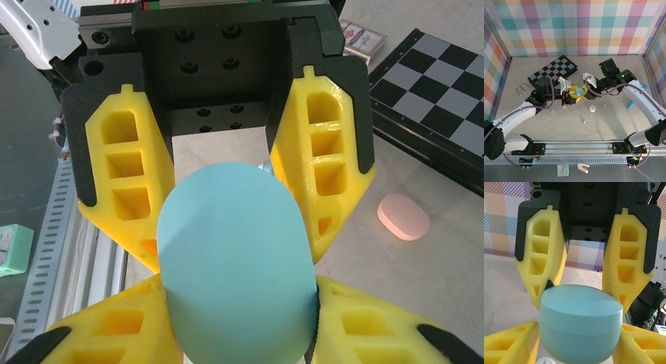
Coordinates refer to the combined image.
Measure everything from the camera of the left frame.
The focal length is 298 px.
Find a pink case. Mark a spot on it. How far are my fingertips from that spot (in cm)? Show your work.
Where the fingertips would meet: at (243, 295), depth: about 9.3 cm
Pink case: at (402, 216), depth: about 35.0 cm
Ahead = object depth - fingertip depth = 35.0 - 9.3 = 25.7 cm
Right of the fingertips: about 19.3 cm
Down from the fingertips: about 0.5 cm
Straight-line distance = sqrt(ahead^2 + right^2 + down^2) = sqrt(25.7^2 + 19.3^2 + 0.5^2) = 32.1 cm
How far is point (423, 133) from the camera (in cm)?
37.8
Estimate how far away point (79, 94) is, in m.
0.089
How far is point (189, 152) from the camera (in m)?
0.456
